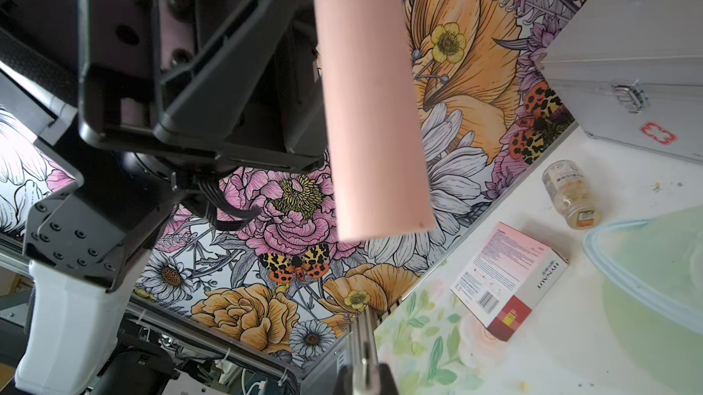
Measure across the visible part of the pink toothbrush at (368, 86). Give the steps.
Physical size ≈ 2.3 cm
Endpoints: (324, 91), (412, 83)
Apparent size = √((412 − 324)² + (91 − 83)²) = 88 px
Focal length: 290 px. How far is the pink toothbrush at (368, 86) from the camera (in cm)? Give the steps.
Distance from the camera = focal length × physical size / apparent size = 290 × 2.3 / 88 = 7.6 cm
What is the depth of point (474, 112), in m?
0.551
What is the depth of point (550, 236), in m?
0.434
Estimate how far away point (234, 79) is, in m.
0.094
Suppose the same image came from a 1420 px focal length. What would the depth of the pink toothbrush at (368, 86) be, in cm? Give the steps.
Distance from the camera = focal length × physical size / apparent size = 1420 × 2.3 / 88 = 37.1 cm
